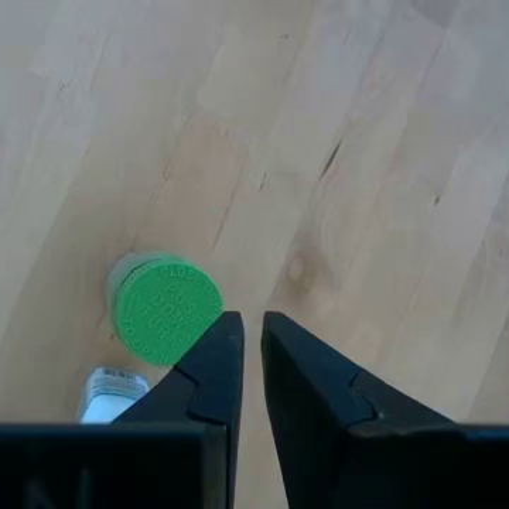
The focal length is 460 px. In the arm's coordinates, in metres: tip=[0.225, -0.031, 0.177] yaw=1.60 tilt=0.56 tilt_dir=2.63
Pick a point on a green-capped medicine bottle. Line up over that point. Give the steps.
Green-capped medicine bottle: pixel (168, 310)
Spot straight below the gripper: (170, 330)
Offset right in the picture ≈ -0.001 m
Offset up in the picture ≈ 0.008 m
Picture right, in the arm's axes = (cos(yaw), sin(yaw)) = (cos(1.60), sin(1.60)) = (-0.029, 1.000)
Picture up, in the arm's axes = (-sin(yaw), cos(yaw)) = (-1.000, -0.029)
Move = offset right × picture right + offset up × picture up = -0.001 × (-0.029, 1.000) + 0.008 × (-1.000, -0.029) = (-0.008, -0.001) m
Target = tip + move = (0.225, -0.031) + (-0.008, -0.001) = (0.217, -0.032) m
Length of the move = √((-0.008)² + (-0.001)²) = 0.008 m
Lined up to begin with (within 0.02 m)? 0.008 < 0.02, so yes
